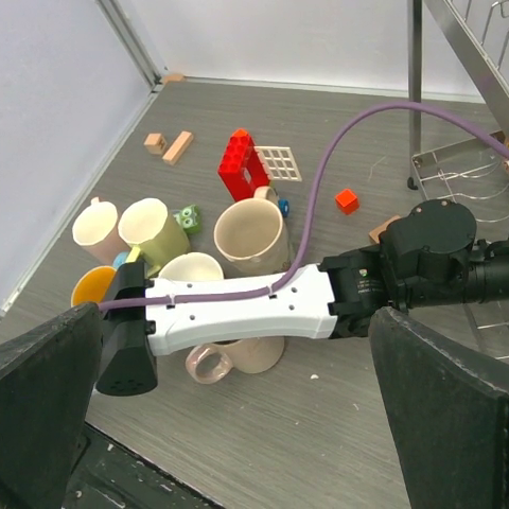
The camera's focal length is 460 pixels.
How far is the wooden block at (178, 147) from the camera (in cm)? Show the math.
Real size ≈ 7.5 cm
Endpoints: (167, 162), (189, 133)
Size in the image = √((189 - 167)² + (162 - 133)²) = 36 px
Depth = focal length · real size / size in the image = 460 · 7.5 / 36 = 95.8 cm
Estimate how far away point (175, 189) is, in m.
0.87
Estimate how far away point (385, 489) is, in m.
0.52
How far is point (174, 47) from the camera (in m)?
1.00
